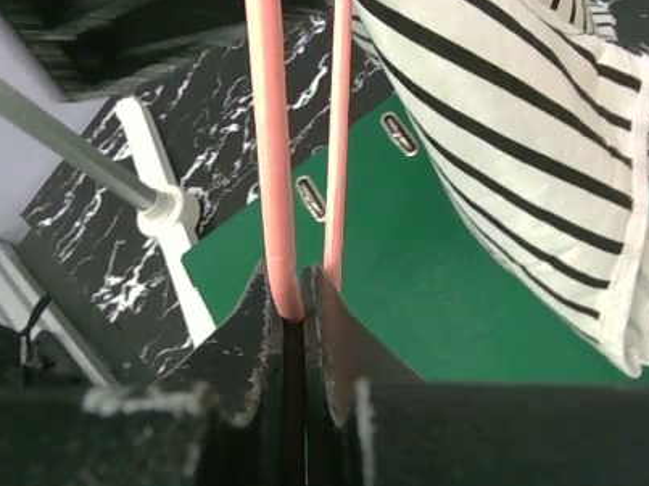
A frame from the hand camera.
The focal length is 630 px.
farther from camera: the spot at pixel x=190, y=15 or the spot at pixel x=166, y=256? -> The spot at pixel x=166, y=256.
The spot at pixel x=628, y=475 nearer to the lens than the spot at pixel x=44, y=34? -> Yes.
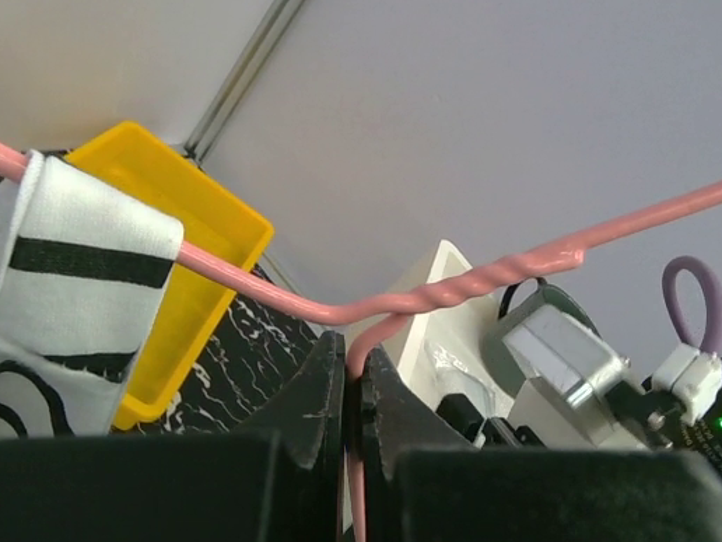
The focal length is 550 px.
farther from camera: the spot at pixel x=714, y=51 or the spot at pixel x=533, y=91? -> The spot at pixel x=533, y=91.
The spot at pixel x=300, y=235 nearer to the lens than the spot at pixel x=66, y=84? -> No.
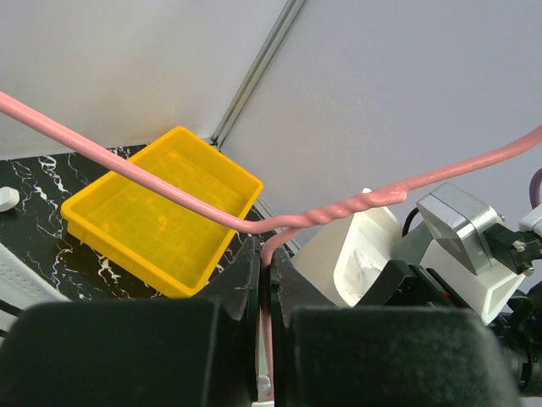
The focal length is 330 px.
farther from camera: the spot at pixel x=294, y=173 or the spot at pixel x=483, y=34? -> The spot at pixel x=294, y=173.
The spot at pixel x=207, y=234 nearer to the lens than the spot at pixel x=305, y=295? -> No.
